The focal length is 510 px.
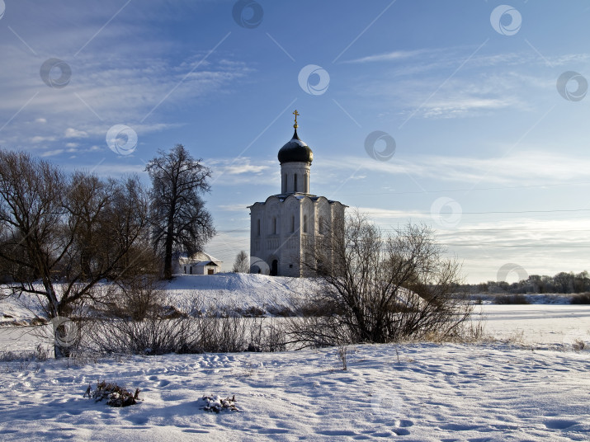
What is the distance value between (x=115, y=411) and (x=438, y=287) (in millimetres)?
12209

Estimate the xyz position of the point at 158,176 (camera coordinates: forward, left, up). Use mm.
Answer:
(35777, 9566, 3157)

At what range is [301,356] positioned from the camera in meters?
11.1

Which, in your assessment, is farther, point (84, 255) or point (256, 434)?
point (84, 255)

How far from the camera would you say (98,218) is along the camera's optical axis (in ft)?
49.8

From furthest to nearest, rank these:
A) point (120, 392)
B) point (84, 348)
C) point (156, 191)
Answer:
point (156, 191) → point (84, 348) → point (120, 392)

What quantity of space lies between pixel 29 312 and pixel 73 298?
48.4ft

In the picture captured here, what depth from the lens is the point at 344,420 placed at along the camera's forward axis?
5.72 metres

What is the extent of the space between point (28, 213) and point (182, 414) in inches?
394

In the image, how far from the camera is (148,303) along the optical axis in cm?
1521

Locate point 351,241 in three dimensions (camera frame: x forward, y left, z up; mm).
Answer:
(16619, -1843, -666)

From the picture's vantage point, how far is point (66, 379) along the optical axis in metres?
8.49

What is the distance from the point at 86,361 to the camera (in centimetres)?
1059

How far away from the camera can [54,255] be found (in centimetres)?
1461

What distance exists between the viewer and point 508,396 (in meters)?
6.51

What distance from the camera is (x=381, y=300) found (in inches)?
619

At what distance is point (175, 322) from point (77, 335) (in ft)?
7.93

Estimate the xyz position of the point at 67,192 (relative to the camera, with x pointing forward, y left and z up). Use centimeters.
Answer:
(1460, 652, 81)

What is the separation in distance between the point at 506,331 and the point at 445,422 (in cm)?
1801

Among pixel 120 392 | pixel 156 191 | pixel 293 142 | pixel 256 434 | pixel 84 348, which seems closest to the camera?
pixel 256 434

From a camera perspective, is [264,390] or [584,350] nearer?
[264,390]

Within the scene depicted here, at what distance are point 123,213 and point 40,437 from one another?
457 inches

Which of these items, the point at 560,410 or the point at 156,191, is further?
the point at 156,191
